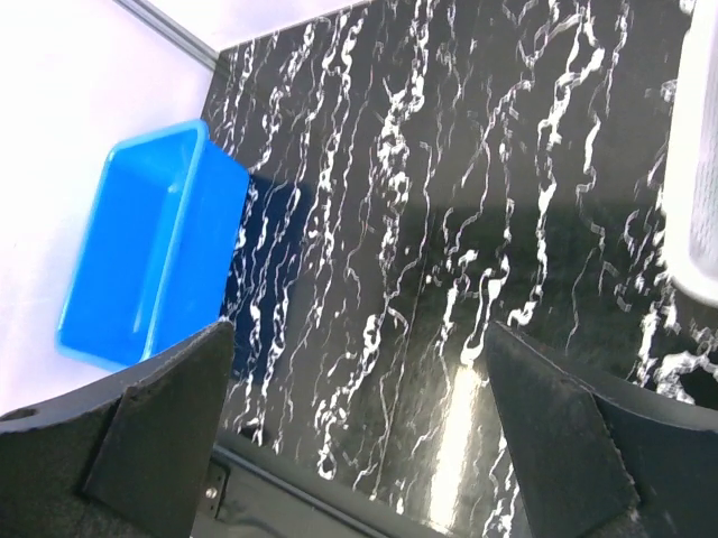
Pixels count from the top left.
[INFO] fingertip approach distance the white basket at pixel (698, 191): 16 cm
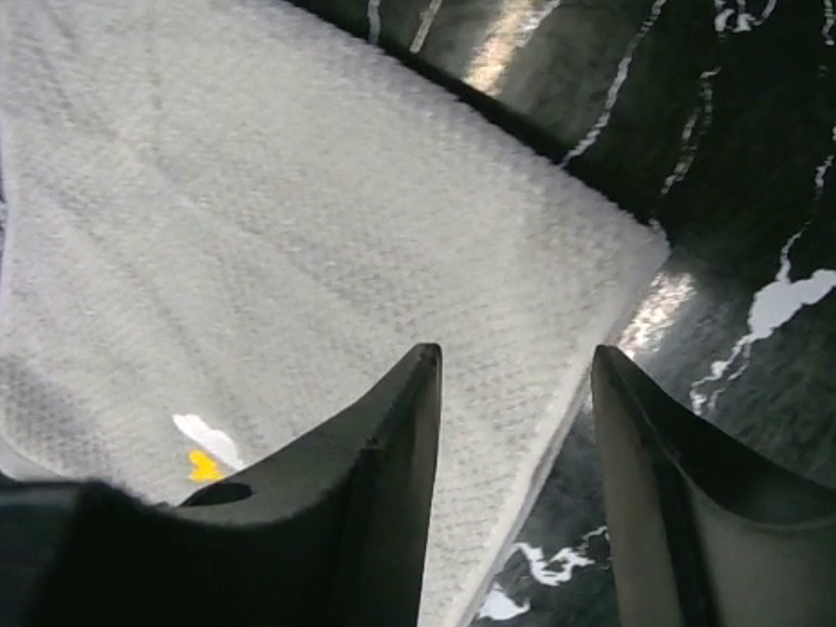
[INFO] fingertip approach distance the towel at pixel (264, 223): 9 cm
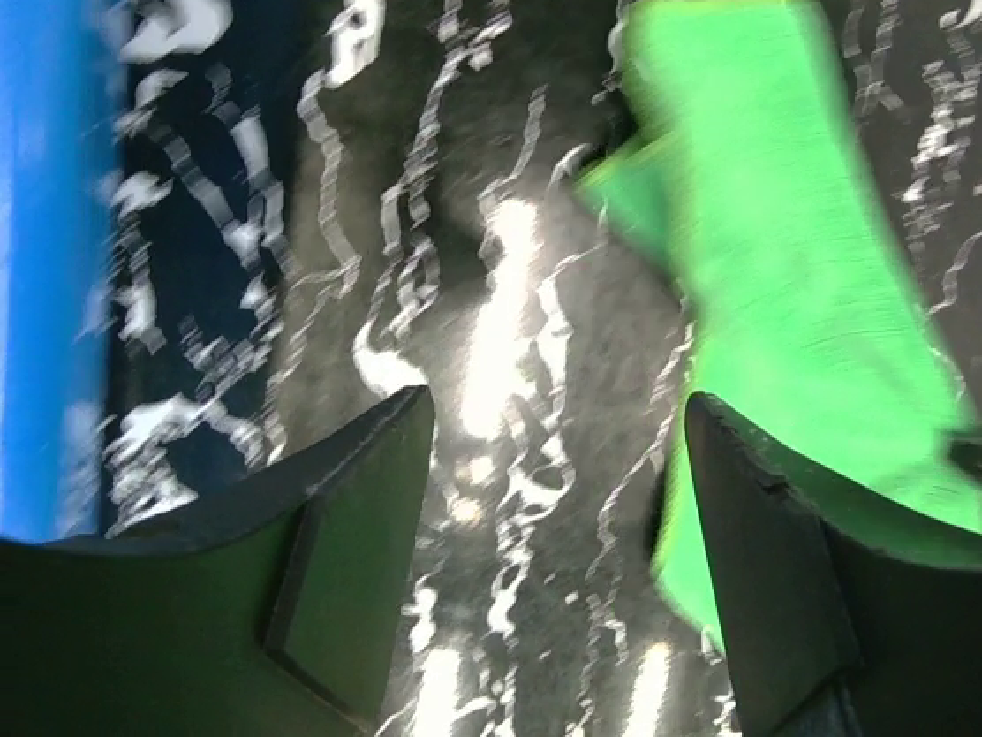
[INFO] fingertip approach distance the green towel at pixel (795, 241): 12 cm
